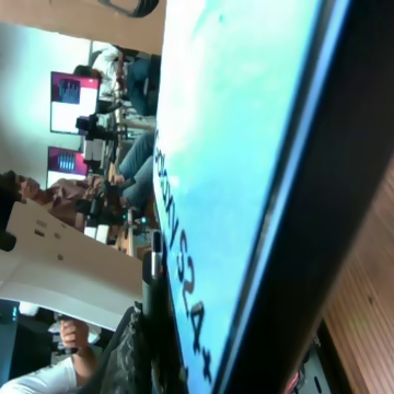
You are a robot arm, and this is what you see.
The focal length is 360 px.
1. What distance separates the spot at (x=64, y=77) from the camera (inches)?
About 103.2 in from the camera.
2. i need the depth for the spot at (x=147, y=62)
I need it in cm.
It's roughly 349.4 cm from the lens.
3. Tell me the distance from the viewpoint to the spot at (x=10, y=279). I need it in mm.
Depth: 237 mm.
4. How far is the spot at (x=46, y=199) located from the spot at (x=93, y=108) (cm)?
They're about 98.1 cm apart.
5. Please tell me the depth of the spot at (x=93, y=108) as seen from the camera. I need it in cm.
269.4 cm, roughly.
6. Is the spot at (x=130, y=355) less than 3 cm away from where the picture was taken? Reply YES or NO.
NO
